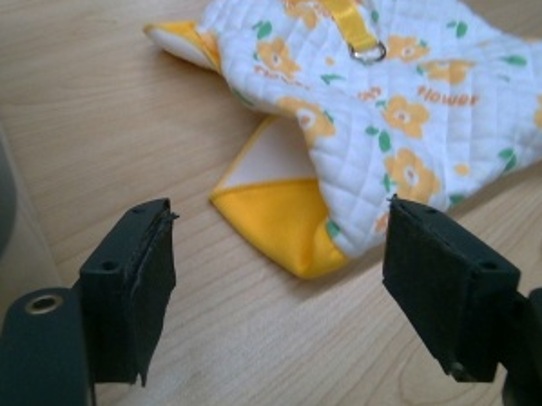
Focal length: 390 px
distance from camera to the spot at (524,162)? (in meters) Close to 0.199m.
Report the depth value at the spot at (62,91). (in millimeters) Looks like 223mm.
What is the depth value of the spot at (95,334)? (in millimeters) The camera is 68mm from the spot at (95,334).
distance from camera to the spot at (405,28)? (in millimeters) Roughly 268mm from the viewpoint.
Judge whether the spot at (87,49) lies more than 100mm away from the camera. yep
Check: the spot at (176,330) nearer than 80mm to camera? nope
